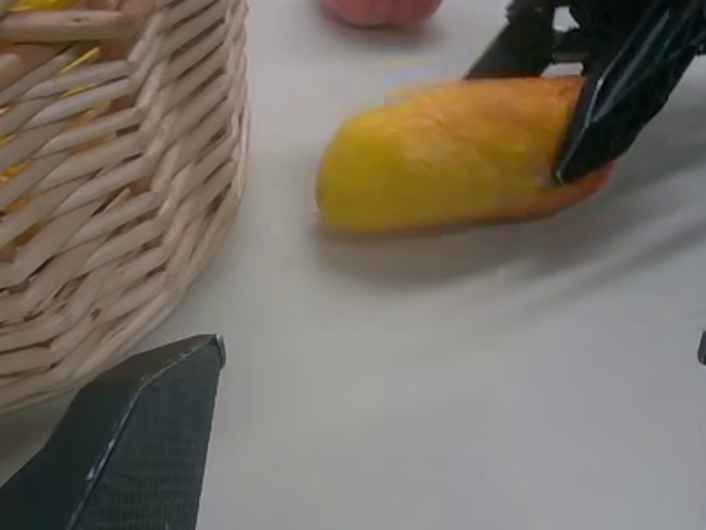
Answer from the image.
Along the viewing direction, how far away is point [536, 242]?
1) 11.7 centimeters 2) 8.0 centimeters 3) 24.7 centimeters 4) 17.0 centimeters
3)
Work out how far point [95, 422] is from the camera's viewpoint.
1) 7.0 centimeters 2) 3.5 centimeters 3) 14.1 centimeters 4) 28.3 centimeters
1)
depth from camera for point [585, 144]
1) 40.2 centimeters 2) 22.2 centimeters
2)
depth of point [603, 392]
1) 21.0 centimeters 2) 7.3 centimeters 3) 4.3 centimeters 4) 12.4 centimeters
1)
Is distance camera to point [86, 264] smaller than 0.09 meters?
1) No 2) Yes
1)
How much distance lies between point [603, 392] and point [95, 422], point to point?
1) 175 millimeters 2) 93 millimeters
1)
